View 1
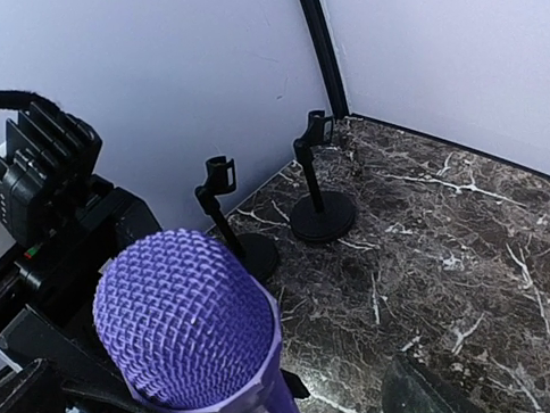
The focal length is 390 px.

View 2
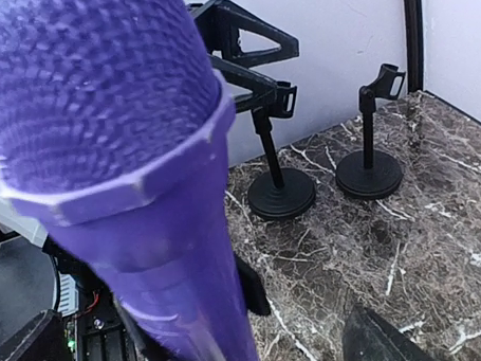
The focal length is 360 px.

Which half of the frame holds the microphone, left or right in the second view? Left
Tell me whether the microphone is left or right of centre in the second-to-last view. Left
